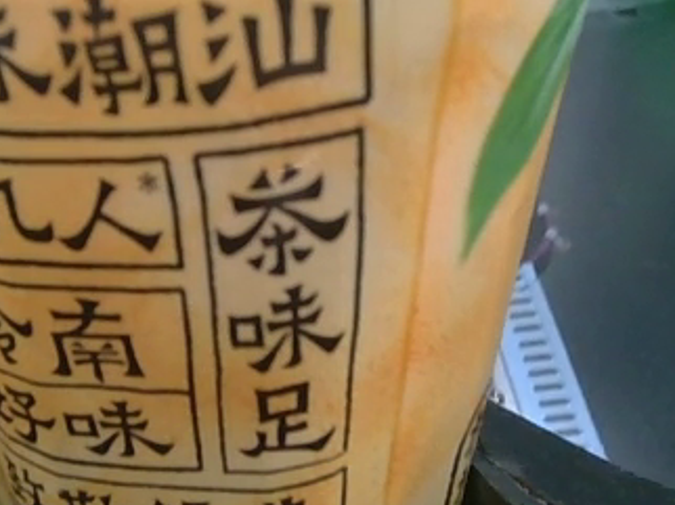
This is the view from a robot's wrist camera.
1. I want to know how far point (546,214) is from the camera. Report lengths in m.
0.627
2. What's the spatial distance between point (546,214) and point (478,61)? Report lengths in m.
0.589
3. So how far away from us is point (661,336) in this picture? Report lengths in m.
0.559
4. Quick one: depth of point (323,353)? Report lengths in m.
0.062
